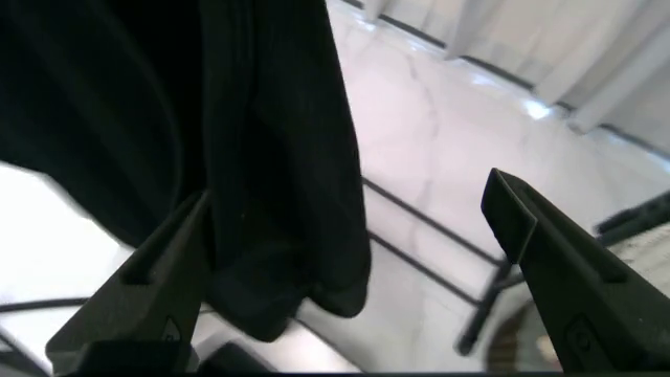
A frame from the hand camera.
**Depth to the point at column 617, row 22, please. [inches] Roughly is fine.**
38

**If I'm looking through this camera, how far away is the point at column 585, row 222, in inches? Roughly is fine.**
42

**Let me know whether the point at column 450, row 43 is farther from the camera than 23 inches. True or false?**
True

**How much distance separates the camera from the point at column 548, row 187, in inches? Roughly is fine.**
44

